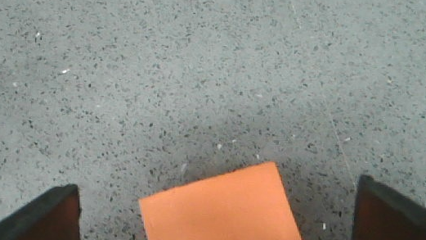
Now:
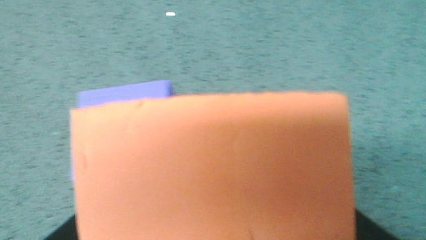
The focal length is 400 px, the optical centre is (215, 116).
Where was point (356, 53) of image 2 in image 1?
[150, 17]
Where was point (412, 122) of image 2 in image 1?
[205, 91]
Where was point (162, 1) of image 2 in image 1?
out of view
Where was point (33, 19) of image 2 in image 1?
out of view
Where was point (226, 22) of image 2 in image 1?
out of view
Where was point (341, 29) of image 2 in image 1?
out of view
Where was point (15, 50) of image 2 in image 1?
out of view
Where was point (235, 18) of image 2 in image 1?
out of view
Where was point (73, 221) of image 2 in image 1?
on the gripper
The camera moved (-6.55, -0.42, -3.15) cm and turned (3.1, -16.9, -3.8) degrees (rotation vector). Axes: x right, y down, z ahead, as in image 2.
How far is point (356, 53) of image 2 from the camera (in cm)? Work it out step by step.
Match in image 1: (150, 17)
Lens distortion: small
Without the rotation = (150, 17) rotated by (-3.1, 16.9, 3.8) degrees = (275, 40)
Disparity in x = 275 - 356 = -81 px
Pixels from centre = 275 - 215 = 60 px
Depth = (focal length * move right - pixels from centre * move ahead) / disparity = (400 * (-6.55) - 60 * (-3.15)) / (-81) = (-2620 - (-189)) / (-81) = -2431 / (-81) = 30.0 cm
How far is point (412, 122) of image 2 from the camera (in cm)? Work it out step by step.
Match in image 1: (205, 91)
Lens distortion: small
Without the rotation = (205, 91) rotated by (-3.1, 16.9, 3.8) degrees = (327, 116)
Disparity in x = 327 - 412 = -85 px
Pixels from centre = 327 - 215 = 112 px
Depth = (focal length * move right - pixels from centre * move ahead) / disparity = (400 * (-6.55) - 112 * (-3.15)) / (-85) = (-2620 - (-352.8)) / (-85) = -2267.2 / (-85) = 26.7 cm
